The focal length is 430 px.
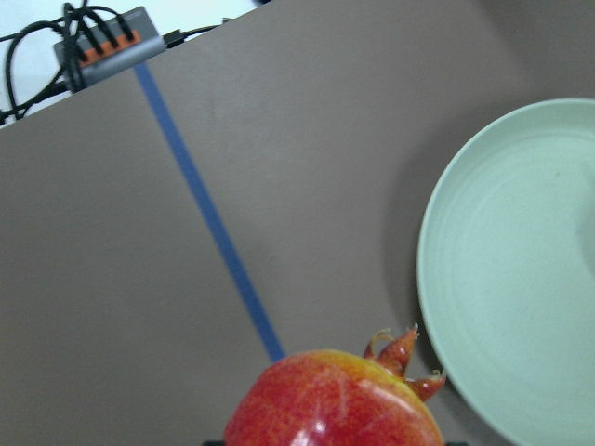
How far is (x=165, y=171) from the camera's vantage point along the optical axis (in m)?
0.298

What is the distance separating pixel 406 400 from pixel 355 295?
0.534 feet

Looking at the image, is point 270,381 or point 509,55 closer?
point 270,381

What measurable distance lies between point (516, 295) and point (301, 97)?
20.3cm

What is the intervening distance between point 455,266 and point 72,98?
0.954 feet

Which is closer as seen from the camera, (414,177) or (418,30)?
(414,177)

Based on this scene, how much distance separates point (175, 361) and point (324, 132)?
186 millimetres

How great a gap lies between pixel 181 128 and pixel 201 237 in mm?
80

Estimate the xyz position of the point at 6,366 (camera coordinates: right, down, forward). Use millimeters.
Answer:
(-183, 92, 269)

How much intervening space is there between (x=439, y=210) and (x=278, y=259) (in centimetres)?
11.1

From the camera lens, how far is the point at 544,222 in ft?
0.982

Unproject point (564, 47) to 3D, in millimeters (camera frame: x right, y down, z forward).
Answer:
(207, -135, 331)

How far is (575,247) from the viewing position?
0.974 feet

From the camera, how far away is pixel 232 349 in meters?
0.278

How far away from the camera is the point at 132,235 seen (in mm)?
288

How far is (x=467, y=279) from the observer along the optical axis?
11.26 inches

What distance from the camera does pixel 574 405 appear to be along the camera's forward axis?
27.0 centimetres

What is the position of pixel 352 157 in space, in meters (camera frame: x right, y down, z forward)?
(0.039, -0.046, 0.306)

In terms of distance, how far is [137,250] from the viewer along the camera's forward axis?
0.287 meters

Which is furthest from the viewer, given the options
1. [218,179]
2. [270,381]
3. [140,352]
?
[218,179]

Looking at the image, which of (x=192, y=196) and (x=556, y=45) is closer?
(x=192, y=196)

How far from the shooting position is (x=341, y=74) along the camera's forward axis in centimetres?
31.8

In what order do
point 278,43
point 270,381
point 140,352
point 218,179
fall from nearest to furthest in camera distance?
1. point 270,381
2. point 140,352
3. point 218,179
4. point 278,43
